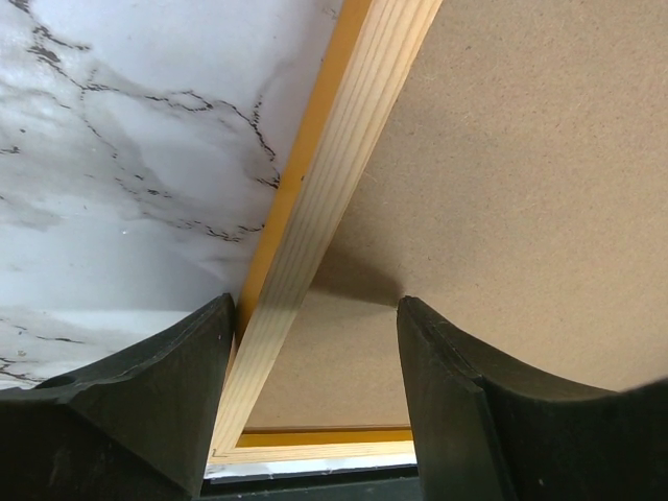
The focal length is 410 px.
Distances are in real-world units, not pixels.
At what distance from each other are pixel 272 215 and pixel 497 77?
0.077 meters

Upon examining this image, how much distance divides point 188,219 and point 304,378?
0.295 feet

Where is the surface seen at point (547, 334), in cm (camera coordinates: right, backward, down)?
(10.6, -20.5, 4.0)

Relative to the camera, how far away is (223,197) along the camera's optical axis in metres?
0.124

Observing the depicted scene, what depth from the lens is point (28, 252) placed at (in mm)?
120

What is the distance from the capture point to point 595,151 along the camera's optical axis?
0.140 metres

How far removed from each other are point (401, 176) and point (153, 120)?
2.84 inches

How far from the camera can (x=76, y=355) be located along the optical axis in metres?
0.150

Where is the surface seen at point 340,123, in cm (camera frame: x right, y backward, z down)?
(0.1, -10.6, -3.4)

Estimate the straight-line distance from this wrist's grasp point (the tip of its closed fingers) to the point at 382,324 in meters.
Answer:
0.034

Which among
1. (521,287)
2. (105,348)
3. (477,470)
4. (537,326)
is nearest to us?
(477,470)

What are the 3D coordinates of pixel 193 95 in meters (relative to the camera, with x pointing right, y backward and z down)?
(-0.037, -0.104, -0.041)

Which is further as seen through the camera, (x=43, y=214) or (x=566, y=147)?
(x=566, y=147)

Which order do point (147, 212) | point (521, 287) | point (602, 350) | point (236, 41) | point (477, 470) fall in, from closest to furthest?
point (477, 470) < point (236, 41) < point (147, 212) < point (521, 287) < point (602, 350)

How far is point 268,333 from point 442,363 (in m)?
0.071

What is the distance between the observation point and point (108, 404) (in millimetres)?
65

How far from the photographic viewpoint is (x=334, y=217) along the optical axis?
4.81 inches

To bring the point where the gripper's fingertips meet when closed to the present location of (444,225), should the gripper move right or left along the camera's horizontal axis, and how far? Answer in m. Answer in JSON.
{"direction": "right", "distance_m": 0.044}

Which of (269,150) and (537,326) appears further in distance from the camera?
(537,326)

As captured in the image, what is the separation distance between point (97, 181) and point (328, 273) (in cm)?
7.6

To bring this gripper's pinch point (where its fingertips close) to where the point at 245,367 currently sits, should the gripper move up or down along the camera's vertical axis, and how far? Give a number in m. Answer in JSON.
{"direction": "down", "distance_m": 0.023}

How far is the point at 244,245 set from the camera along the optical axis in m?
0.137

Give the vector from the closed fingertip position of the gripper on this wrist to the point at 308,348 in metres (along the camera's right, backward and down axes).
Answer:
(-0.005, -0.018, 0.019)

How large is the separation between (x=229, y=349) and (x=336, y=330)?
0.044m

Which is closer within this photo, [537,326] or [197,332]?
[197,332]

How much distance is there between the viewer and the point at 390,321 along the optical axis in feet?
0.557

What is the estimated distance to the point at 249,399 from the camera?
16.5cm
